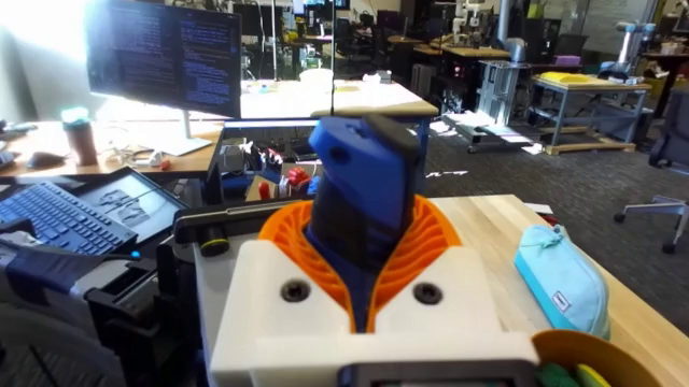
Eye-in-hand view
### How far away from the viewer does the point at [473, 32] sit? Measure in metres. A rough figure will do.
About 5.11 metres from the camera.

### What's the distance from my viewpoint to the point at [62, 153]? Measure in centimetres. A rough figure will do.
About 146 centimetres.

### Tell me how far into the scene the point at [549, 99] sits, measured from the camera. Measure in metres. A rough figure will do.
The depth is 4.56 metres.

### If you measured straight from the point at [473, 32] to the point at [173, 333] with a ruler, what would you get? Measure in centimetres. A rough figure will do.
About 552 centimetres.

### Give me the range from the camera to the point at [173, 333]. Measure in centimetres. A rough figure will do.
Depth: 35 centimetres.

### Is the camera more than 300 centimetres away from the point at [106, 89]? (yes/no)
no

